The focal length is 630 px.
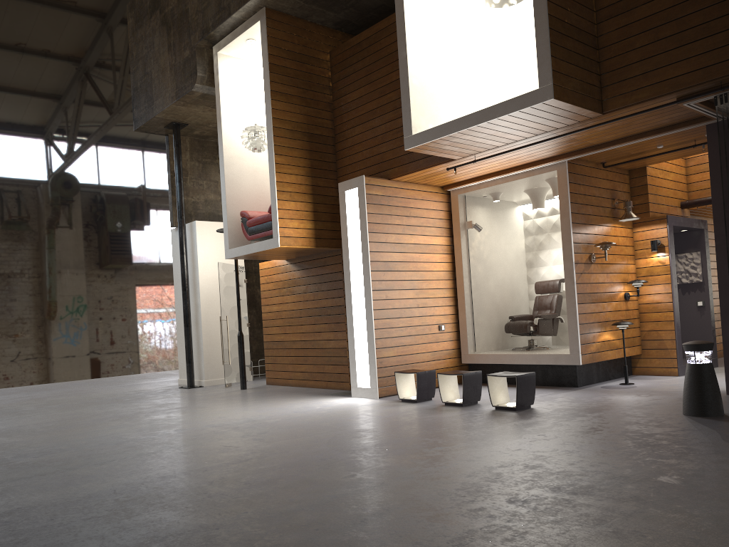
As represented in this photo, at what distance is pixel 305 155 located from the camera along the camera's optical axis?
954cm

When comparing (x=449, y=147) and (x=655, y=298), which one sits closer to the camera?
(x=449, y=147)

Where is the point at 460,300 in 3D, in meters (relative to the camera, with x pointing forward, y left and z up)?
(9.72, -1.49, 0.07)

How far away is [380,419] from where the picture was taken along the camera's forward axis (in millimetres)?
6894

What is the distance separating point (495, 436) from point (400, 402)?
274cm

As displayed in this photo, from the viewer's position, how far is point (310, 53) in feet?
31.9

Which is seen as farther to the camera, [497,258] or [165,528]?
[497,258]

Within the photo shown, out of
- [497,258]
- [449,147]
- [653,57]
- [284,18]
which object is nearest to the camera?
[653,57]

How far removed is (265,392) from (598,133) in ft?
20.9

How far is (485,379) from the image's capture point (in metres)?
9.67

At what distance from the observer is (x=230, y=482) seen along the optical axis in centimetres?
450

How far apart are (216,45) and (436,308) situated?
562 centimetres

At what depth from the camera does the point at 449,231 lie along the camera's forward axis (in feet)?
32.1

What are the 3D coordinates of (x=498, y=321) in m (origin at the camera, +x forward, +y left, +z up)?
(10.18, -2.17, -0.27)

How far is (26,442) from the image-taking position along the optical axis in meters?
6.83

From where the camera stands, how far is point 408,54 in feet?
24.2

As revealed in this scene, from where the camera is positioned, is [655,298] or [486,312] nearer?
[655,298]

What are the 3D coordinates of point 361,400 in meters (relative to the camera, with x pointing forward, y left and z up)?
(8.57, 0.04, -1.30)

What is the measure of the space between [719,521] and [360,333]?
6.07 metres

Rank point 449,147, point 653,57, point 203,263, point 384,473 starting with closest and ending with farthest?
1. point 384,473
2. point 653,57
3. point 449,147
4. point 203,263

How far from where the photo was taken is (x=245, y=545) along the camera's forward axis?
3.19 meters

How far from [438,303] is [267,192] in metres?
3.59

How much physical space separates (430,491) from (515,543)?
1.02 m
